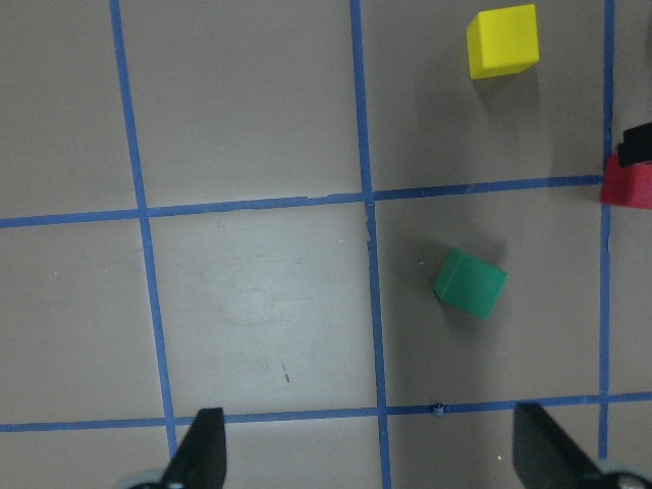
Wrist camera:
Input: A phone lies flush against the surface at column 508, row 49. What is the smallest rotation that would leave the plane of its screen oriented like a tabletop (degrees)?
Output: 2
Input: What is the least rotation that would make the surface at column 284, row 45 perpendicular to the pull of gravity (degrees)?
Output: 0
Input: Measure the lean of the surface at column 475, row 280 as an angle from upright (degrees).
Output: 88
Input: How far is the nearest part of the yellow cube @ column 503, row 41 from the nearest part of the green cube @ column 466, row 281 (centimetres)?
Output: 16.1
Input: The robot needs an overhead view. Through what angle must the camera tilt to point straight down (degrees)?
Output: 11
